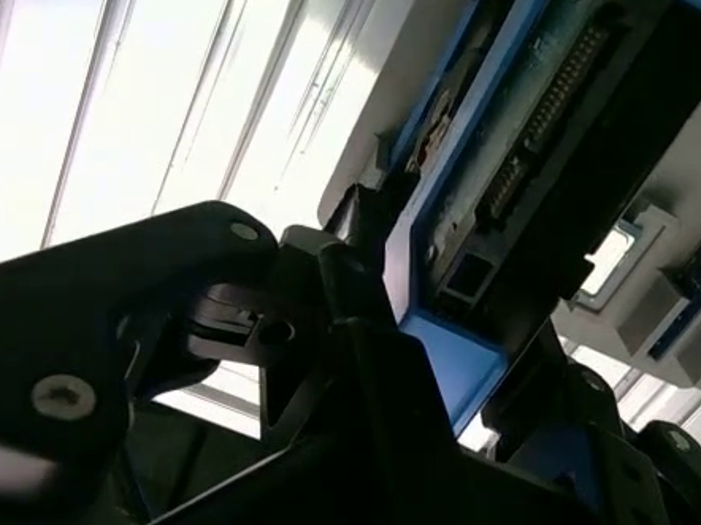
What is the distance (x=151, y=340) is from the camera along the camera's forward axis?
90mm

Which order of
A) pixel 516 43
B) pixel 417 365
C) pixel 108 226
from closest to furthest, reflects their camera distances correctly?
pixel 417 365, pixel 516 43, pixel 108 226

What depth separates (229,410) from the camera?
0.330m

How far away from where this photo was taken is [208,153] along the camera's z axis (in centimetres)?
27.1

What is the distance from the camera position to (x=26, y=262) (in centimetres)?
8.2

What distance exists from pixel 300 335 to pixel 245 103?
0.175m

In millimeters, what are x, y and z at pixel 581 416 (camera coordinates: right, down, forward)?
(40, 26, 104)

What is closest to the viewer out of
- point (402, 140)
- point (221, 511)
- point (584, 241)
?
point (221, 511)

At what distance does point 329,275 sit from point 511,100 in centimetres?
5.3

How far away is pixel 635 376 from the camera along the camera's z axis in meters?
0.310

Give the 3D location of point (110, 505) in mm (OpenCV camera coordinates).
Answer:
(-25, 26, 67)

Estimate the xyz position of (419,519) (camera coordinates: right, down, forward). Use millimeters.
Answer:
(7, 28, 66)

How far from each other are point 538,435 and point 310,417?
0.045 metres

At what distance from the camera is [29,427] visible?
6.2 centimetres

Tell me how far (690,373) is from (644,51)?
0.226m

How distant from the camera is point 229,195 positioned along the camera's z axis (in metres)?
0.279

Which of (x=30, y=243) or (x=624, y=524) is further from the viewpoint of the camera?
(x=30, y=243)

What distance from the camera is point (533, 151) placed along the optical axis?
115mm

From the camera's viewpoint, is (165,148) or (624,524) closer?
(624,524)

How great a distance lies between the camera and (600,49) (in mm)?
106

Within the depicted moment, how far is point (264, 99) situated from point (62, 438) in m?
0.213

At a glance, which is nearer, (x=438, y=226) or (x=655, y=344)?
(x=438, y=226)
